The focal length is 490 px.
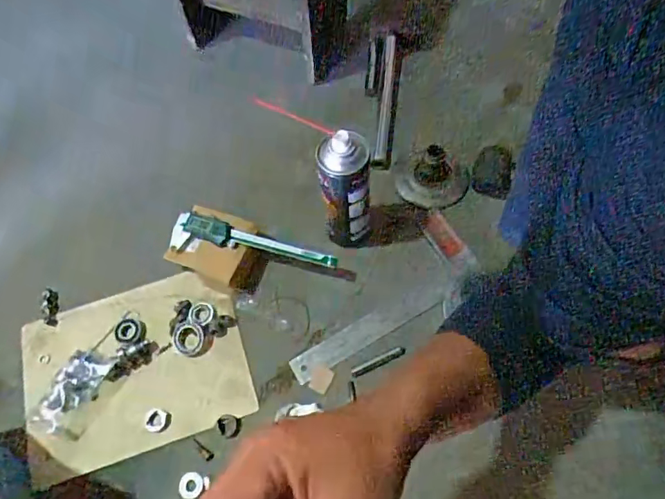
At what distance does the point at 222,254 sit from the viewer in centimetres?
67.3

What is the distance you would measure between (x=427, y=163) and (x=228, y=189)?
372mm

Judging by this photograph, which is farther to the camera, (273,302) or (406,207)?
(406,207)

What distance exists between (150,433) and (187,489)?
0.281ft

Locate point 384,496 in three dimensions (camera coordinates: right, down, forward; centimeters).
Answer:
(2.8, 13.4, 26.6)

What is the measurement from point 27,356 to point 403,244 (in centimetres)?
54.3

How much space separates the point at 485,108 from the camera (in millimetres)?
650

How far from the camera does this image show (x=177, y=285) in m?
0.697

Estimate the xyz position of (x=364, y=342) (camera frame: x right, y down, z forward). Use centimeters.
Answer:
(4.3, 12.3, 65.2)

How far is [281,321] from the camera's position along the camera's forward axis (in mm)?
667

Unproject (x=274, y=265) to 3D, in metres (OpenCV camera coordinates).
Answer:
(-0.078, 0.021, 0.664)

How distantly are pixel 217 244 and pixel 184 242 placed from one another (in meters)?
0.048

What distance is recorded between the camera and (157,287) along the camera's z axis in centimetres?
70.5

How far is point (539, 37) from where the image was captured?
0.580 meters

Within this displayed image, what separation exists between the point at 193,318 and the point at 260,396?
141mm

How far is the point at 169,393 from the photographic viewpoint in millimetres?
645

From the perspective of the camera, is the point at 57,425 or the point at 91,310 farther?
the point at 91,310

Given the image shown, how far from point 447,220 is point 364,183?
0.183 m

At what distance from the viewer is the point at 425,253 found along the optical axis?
0.680 m

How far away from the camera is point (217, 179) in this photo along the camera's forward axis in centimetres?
85.6
